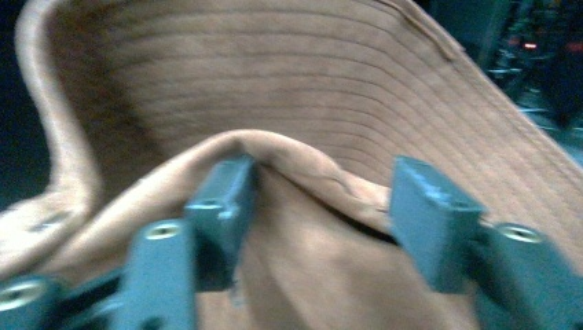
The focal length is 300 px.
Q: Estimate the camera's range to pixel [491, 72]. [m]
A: 1.4 meters.
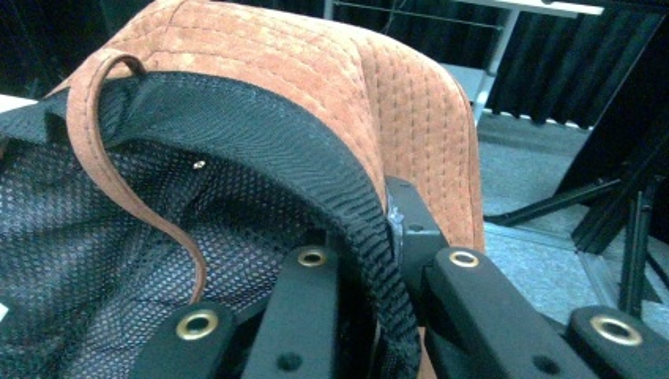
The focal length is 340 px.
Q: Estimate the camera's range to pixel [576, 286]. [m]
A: 1.1 meters.
